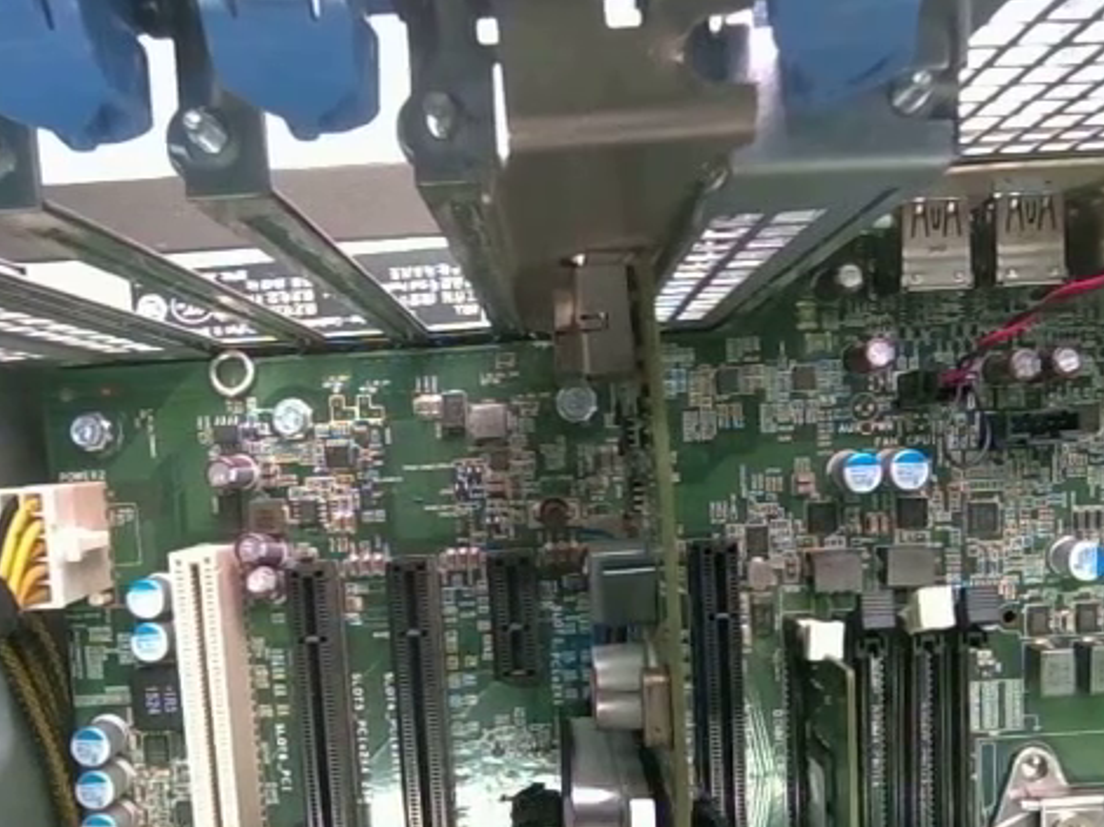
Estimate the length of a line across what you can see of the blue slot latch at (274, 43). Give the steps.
True span ~ 1.2 cm
Edge pixels: (211, 54), (371, 28)
Apparent span = sqrt((371 - 211)**2 + (54 - 28)**2) = 162 px
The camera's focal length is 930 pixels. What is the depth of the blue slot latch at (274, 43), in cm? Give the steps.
Depth = focal length * true span / apparent span = 930 * 1.2 / 162 = 6.9 cm
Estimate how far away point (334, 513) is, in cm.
19.1
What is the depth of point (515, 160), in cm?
8.2
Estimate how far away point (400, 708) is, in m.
0.192
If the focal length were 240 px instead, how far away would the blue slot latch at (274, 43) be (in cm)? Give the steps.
Depth = focal length * true span / apparent span = 240 * 1.2 / 162 = 1.8 cm
